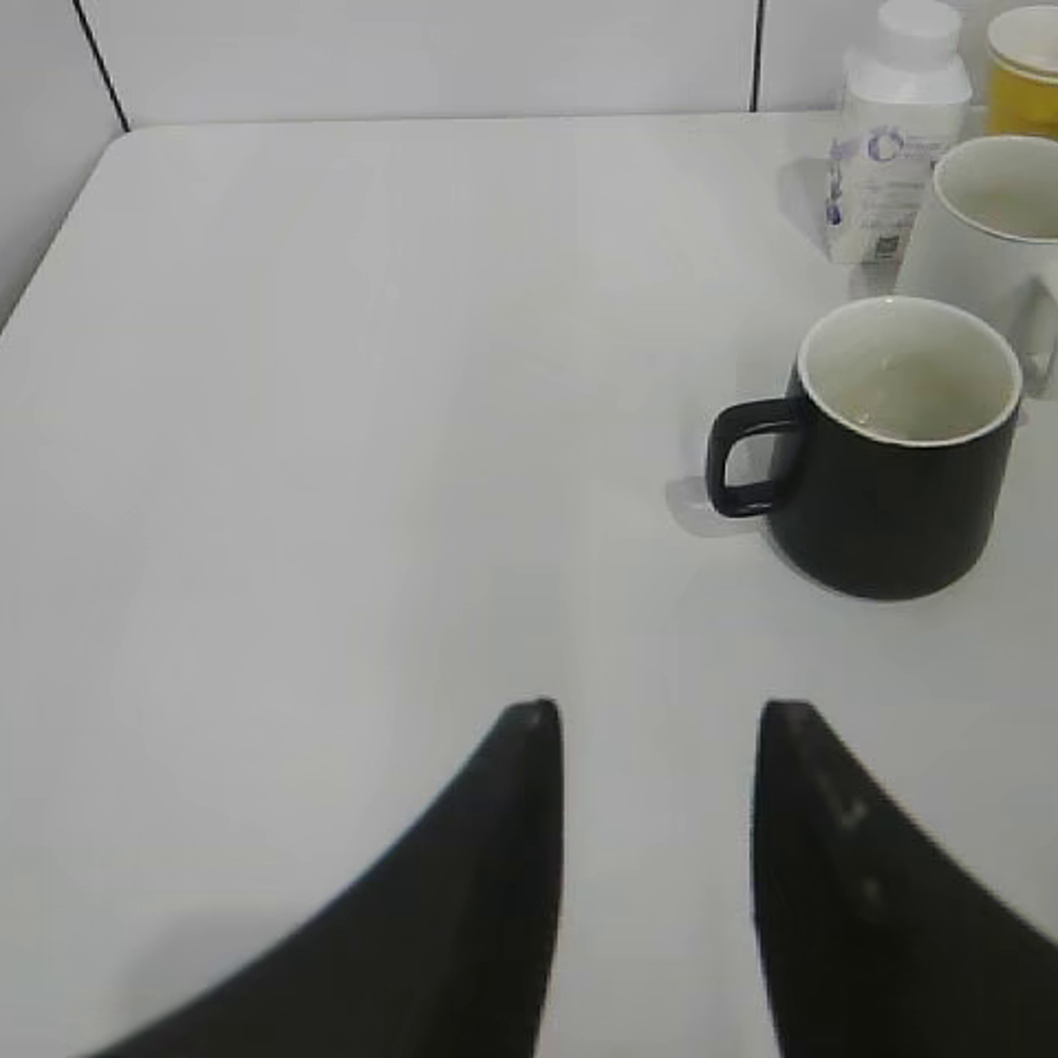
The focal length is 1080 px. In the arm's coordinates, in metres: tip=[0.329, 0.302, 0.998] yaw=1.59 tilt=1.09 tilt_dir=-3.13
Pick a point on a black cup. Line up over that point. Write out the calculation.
Black cup: at (900, 448)
Where the gripper would land: below the picture
Gap right in the picture ~ 0.089 m
Gap up in the picture ~ 0.204 m
Picture right, in the arm's axes = (cos(yaw), sin(yaw)) = (cos(1.59), sin(1.59)) = (-0.019, 1.000)
Picture up, in the arm's axes = (-sin(yaw), cos(yaw)) = (-1.000, -0.019)
Move = gap right * picture right + gap up * picture up = 0.089 * (-0.019, 1.000) + 0.204 * (-1.000, -0.019) = (-0.206, 0.085) m
Goal = tip + move = (0.329, 0.302) + (-0.206, 0.085) = (0.123, 0.387) m
Length of the move = sqrt((-0.206)**2 + 0.085**2) = 0.223 m
Lined up to begin with (within 0.02 m)? 0.223 >= 0.02, so no
